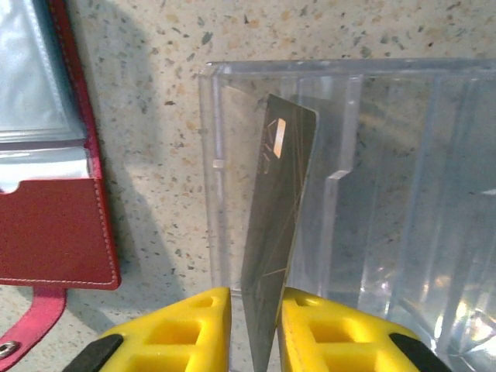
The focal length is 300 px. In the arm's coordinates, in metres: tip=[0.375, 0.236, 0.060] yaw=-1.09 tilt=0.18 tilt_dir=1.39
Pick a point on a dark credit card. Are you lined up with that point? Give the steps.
Dark credit card: pixel (279, 224)
Where the gripper would land: (253, 300)
Error right in the image ≈ 0.008 m
Error up in the image ≈ 0.025 m
Image right, in the arm's axes = (cos(yaw), sin(yaw)) = (cos(-1.09), sin(-1.09)) = (0.462, -0.887)
Image up, in the arm's axes = (-sin(yaw), cos(yaw)) = (0.887, 0.462)
Move = error right × image right + error up × image up = 0.008 × (0.462, -0.887) + 0.025 × (0.887, 0.462) = (0.026, 0.004) m
Goal = tip + move = (0.375, 0.236) + (0.026, 0.004) = (0.401, 0.240) m
Length of the move = √(0.026² + 0.004²) = 0.026 m
Lined up (within 0.02 m)? 0.026 ≥ 0.02, so no
